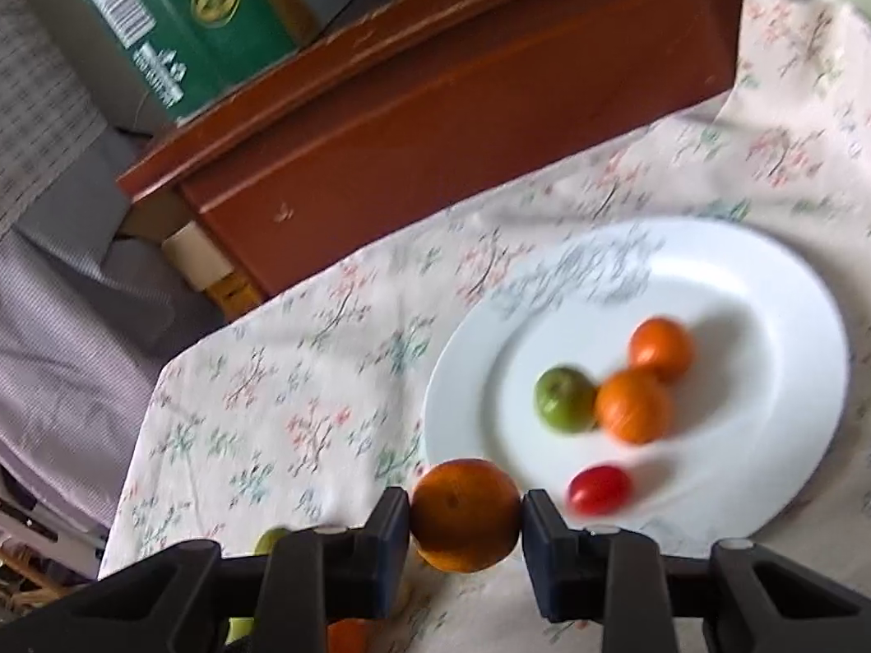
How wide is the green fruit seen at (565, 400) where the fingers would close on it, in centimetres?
Around 2.5 centimetres.

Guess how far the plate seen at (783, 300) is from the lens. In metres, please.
Around 0.254 metres.

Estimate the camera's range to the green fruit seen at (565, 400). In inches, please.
Around 10.0 inches.

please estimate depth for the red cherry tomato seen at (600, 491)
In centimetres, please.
Around 23.1 centimetres.

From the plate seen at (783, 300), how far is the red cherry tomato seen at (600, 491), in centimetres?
Around 12.4 centimetres.

